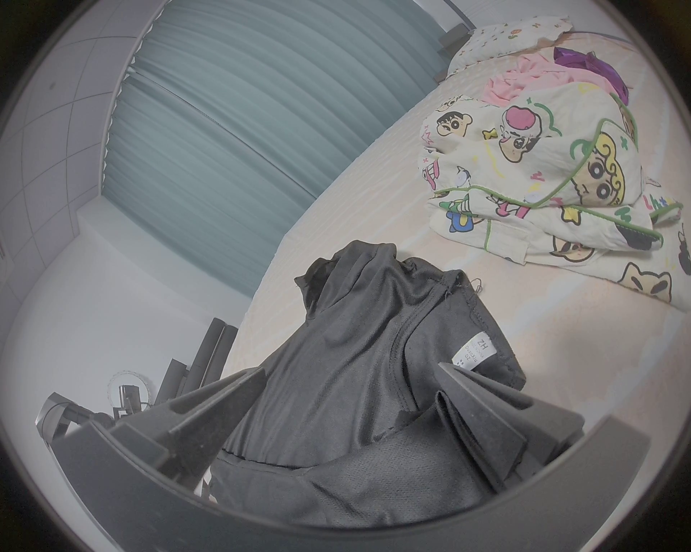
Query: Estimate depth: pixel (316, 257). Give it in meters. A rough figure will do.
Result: Roughly 0.47 meters from the viewpoint.
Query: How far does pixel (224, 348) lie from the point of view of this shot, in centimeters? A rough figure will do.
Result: The depth is 173 centimeters.
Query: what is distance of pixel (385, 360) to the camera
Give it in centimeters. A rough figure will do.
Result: Around 15 centimeters.
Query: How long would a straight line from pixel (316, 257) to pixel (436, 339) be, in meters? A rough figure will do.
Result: About 0.38 meters, straight-line.
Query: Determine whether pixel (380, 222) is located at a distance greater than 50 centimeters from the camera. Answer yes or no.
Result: No
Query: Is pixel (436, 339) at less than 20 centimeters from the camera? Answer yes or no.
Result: Yes
